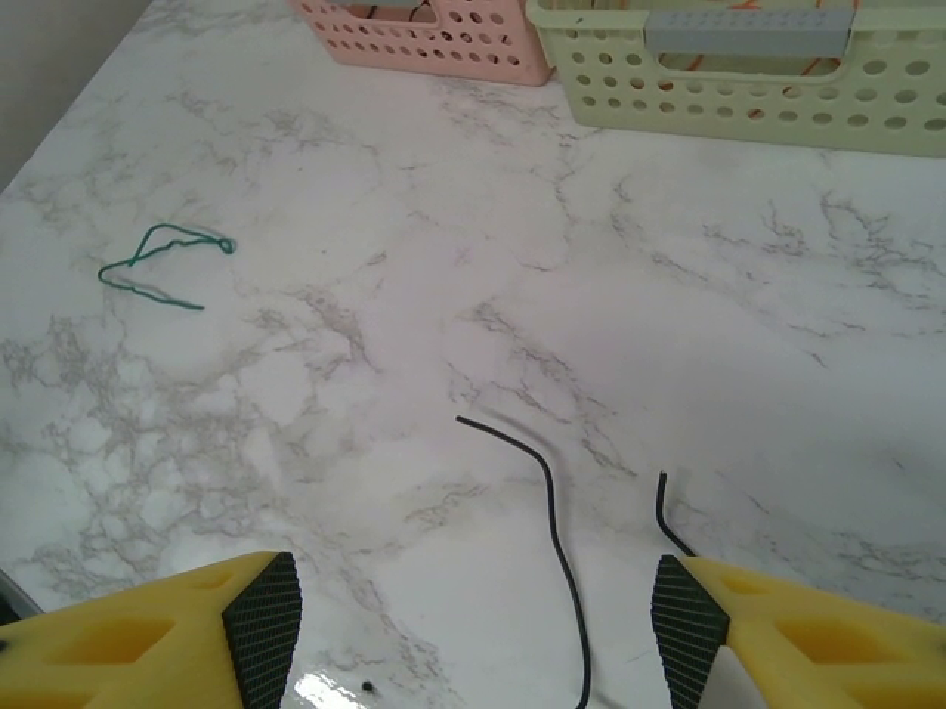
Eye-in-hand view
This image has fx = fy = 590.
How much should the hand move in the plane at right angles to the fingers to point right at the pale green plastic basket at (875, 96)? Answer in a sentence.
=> In the plane normal to the approach direction, the tool must move to align with the pale green plastic basket at (875, 96) by 17.2 cm right and 6.6 cm up.
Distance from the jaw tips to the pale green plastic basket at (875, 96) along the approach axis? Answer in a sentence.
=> The forward distance from the fingertips along the tool axis to the pale green plastic basket at (875, 96) is 20.7 cm.
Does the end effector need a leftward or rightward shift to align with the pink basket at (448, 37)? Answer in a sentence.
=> To center on the pink basket at (448, 37), the arm must translate left.
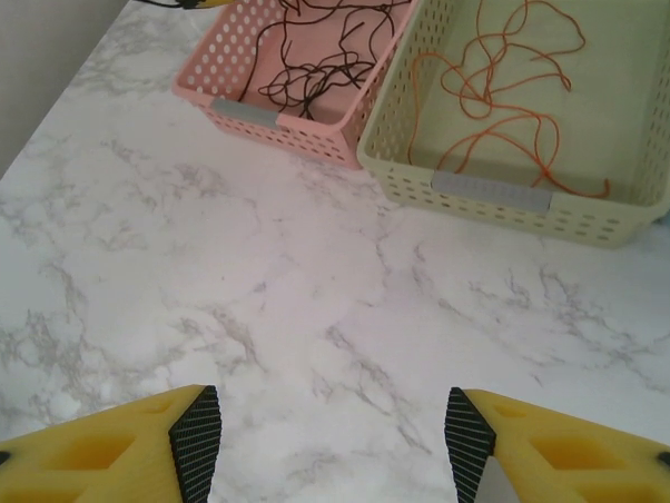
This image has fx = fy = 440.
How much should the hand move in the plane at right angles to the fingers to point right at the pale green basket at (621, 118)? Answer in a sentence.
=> In the plane normal to the approach direction, the tool must move to align with the pale green basket by 24.6 cm right and 0.3 cm up.
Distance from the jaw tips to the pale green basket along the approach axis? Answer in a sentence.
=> The forward distance from the fingertips along the tool axis to the pale green basket is 31.4 cm.
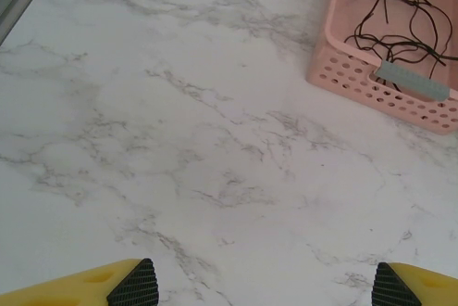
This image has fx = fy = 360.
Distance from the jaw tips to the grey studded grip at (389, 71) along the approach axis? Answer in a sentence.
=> The forward distance from the fingertips along the tool axis to the grey studded grip at (389, 71) is 29.9 cm.
